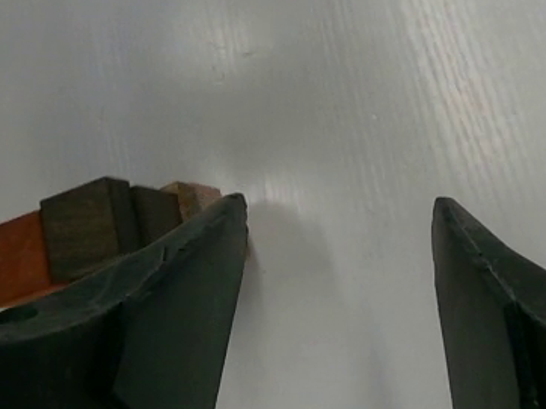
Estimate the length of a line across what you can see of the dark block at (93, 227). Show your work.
Actual size ≈ 3.3 cm
Opposite edges: (46, 237), (135, 219)
Size in pixels = √((135 − 46)² + (237 − 219)²) = 91 px
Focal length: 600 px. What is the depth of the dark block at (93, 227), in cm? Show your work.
Distance = focal length × actual size / size in pixels = 600 × 3.3 / 91 = 21.8 cm
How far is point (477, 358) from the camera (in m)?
0.088
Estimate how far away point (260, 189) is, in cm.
32.5
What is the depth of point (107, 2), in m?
0.371
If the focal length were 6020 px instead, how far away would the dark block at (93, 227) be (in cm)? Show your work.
Distance = focal length × actual size / size in pixels = 6020 × 3.3 / 91 = 218.3 cm
